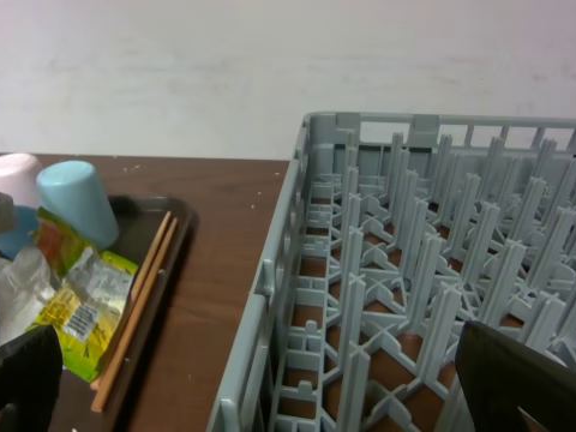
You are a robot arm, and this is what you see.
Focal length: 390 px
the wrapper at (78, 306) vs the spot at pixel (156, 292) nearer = the wrapper at (78, 306)
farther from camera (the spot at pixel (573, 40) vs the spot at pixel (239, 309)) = the spot at pixel (573, 40)
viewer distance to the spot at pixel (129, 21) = 52.3 cm
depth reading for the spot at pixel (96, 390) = 25.9 cm
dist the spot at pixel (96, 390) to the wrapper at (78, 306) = 6.0 cm
